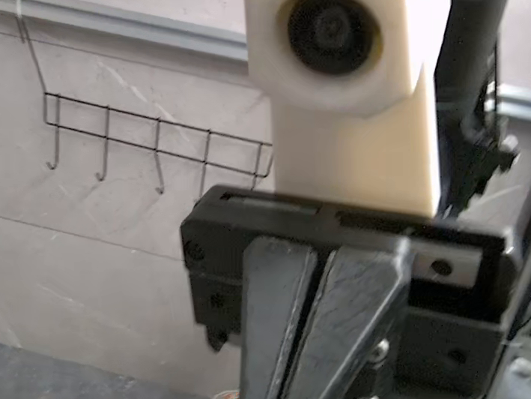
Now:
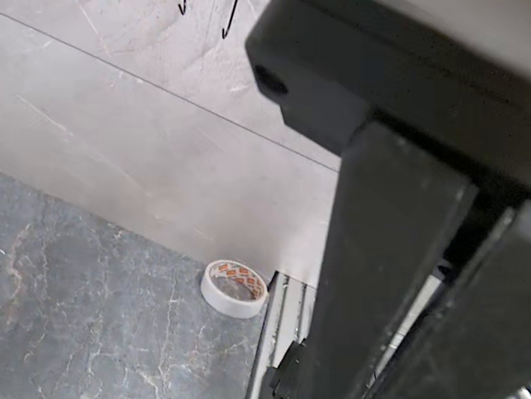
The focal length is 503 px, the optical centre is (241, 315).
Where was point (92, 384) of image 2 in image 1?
out of view
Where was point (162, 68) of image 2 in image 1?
[151, 238]
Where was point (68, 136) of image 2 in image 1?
[78, 308]
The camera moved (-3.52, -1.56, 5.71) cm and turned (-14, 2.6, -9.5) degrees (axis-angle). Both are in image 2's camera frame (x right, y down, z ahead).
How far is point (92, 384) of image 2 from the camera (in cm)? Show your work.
Same point in image 1: out of view, so can't triangulate
Depth ≈ 51.5 cm
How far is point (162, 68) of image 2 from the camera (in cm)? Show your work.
Same point in image 1: (151, 238)
Lens distortion: small, but non-square pixels can throw off triangulation
Depth ≈ 67.2 cm
